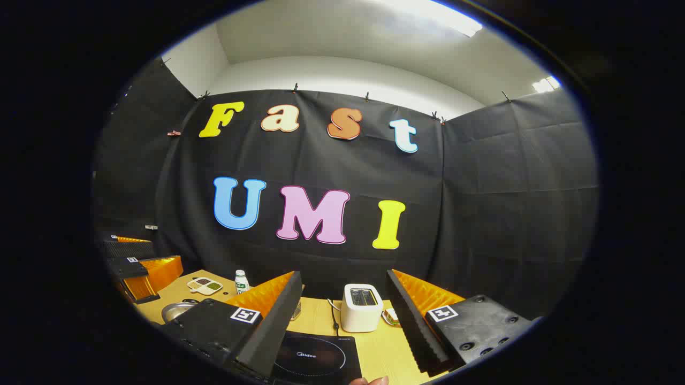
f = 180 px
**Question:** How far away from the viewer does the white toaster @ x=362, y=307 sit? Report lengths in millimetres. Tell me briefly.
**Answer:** The range from the camera to the white toaster @ x=362, y=307 is 440 millimetres.

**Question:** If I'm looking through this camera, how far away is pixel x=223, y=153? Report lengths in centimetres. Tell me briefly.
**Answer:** The estimated depth of pixel x=223, y=153 from the camera is 83.4 centimetres.

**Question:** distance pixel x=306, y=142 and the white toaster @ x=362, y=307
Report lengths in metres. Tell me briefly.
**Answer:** The real-world distance between pixel x=306, y=142 and the white toaster @ x=362, y=307 is approximately 0.994 metres.

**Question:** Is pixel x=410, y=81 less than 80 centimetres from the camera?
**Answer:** no

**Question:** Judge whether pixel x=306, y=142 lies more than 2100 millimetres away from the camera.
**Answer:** no

